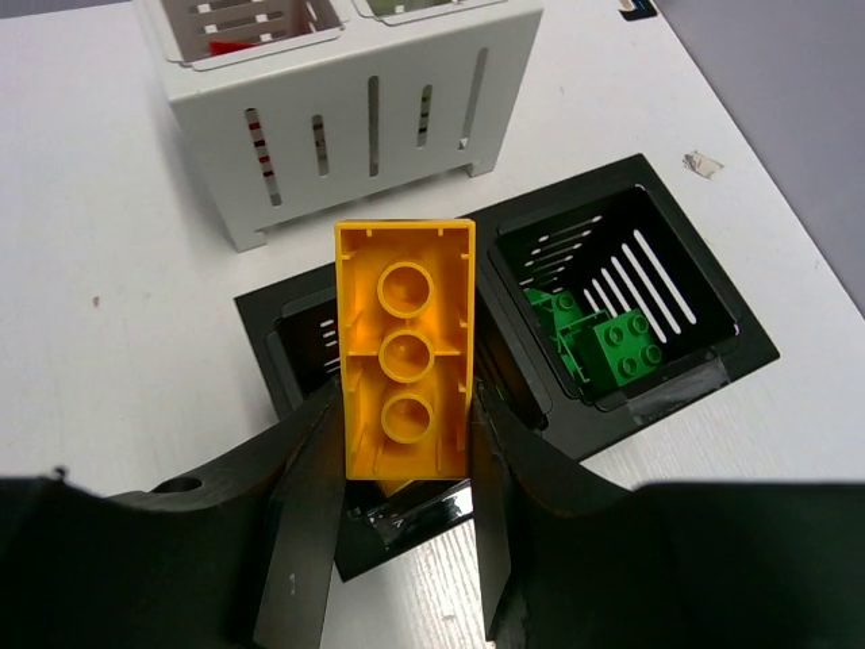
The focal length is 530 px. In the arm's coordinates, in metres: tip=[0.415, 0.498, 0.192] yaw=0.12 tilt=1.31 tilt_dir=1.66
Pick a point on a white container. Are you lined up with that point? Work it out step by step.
White container: at (356, 100)
Spot straight below the gripper: (410, 391)
Gap right in the picture ≈ -0.028 m
Gap up in the picture ≈ 0.173 m
Picture right, in the arm's axes = (cos(yaw), sin(yaw)) = (cos(0.12), sin(0.12)) = (0.993, 0.120)
Picture up, in the arm's axes = (-sin(yaw), cos(yaw)) = (-0.120, 0.993)
Move = gap right * picture right + gap up * picture up = -0.028 * (0.993, 0.120) + 0.173 * (-0.120, 0.993) = (-0.049, 0.168) m
Target = tip + move = (0.415, 0.498) + (-0.049, 0.168) = (0.366, 0.666) m
Length of the move = sqrt((-0.049)^2 + 0.168^2) = 0.175 m
Lined up (within 0.02 m)? 0.175 >= 0.02, so no
